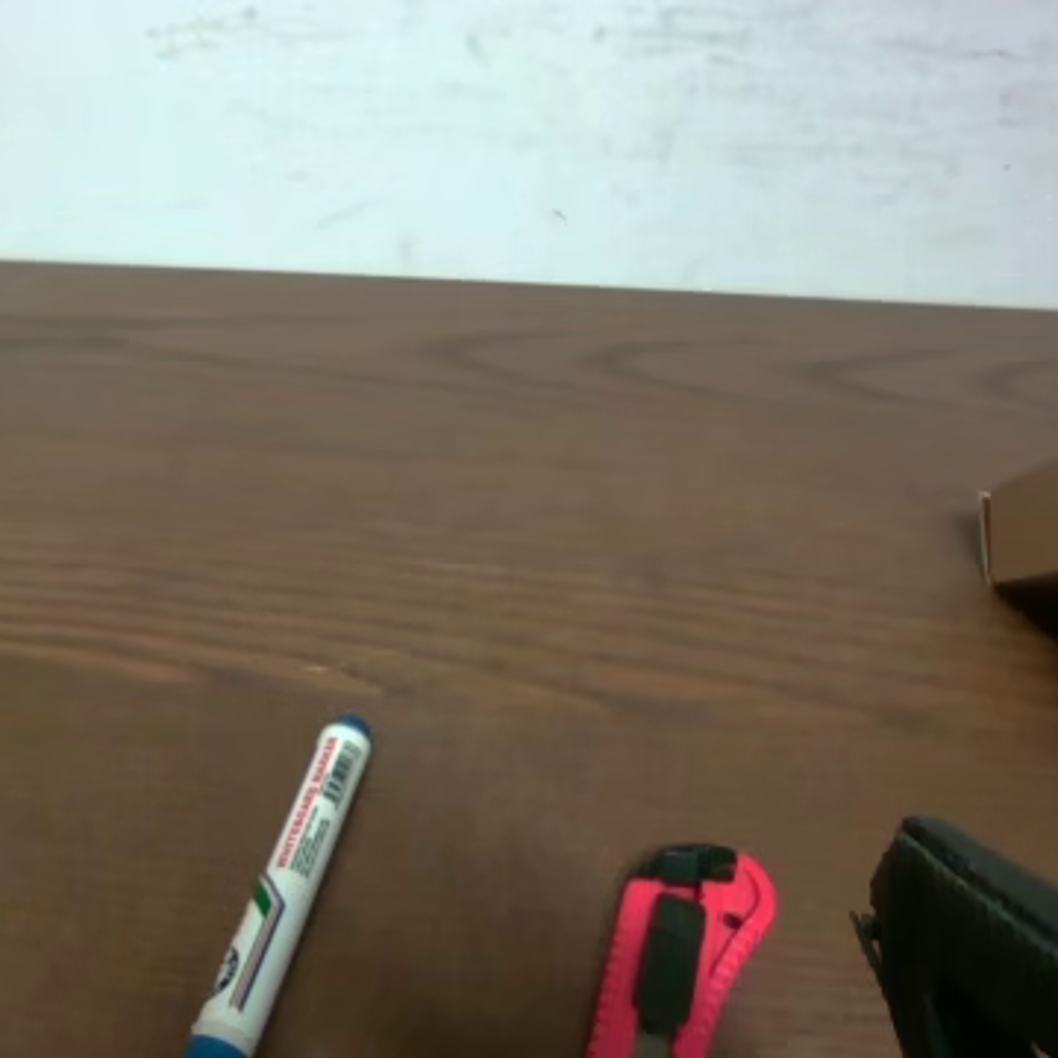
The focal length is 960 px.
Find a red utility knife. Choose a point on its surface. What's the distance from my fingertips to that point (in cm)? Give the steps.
Where the fingertips would meet: pixel (409, 867), depth ~ 9.5 cm
Red utility knife: pixel (695, 921), depth ~ 23.7 cm
Ahead = object depth - fingertip depth = 23.7 - 9.5 = 14.2 cm
Right of the fingertips ~ 7.0 cm
Down from the fingertips ~ 6.4 cm
Distance = sqrt(ahead**2 + right**2 + down**2) = sqrt(14.2**2 + 7.0**2 + 6.4**2) = 17.1 cm
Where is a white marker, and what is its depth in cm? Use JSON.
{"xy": [265, 950], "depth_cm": 22.8}
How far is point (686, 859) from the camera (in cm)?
25.3
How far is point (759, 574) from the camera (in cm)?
36.7
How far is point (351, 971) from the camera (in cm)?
23.9
